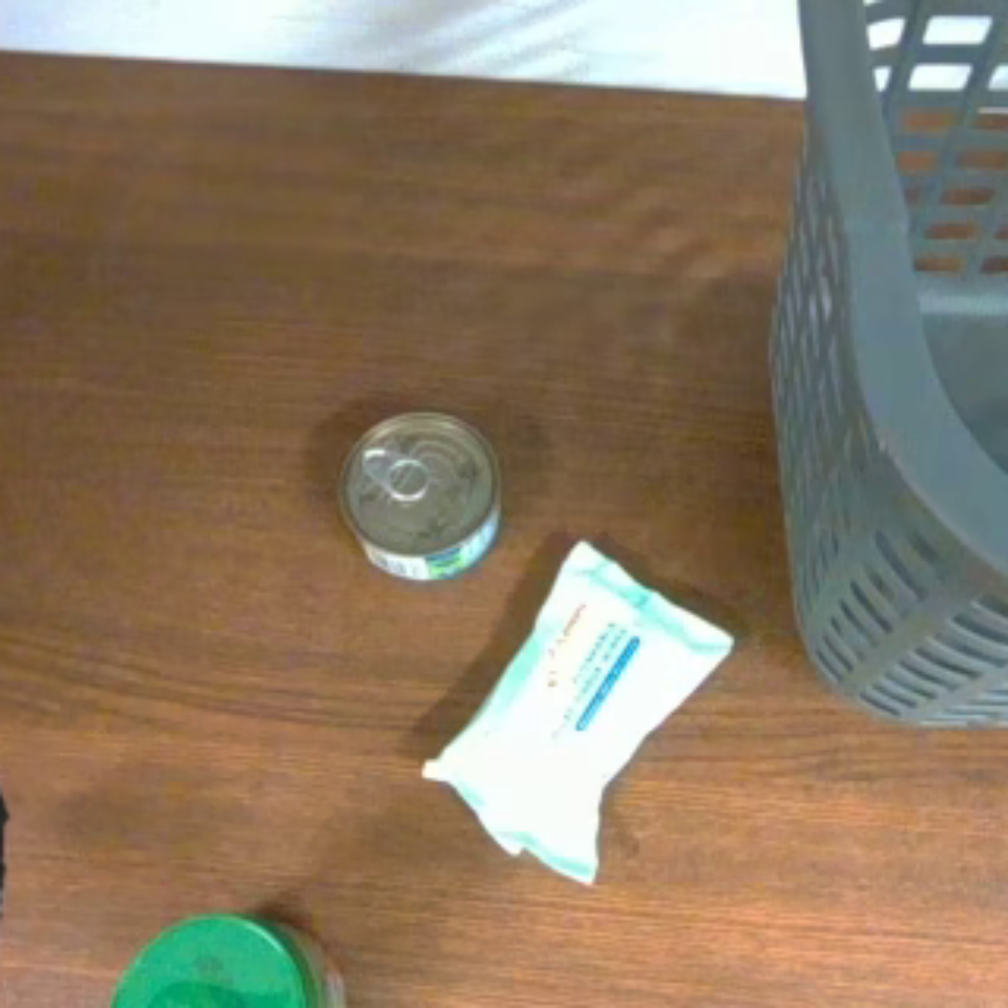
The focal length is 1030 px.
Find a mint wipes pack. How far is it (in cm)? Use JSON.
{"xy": [615, 656], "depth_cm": 45.0}
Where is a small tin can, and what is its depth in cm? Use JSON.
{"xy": [420, 477], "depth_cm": 48.5}
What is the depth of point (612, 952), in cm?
42.0
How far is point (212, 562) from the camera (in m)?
0.498
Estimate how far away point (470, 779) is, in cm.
43.2
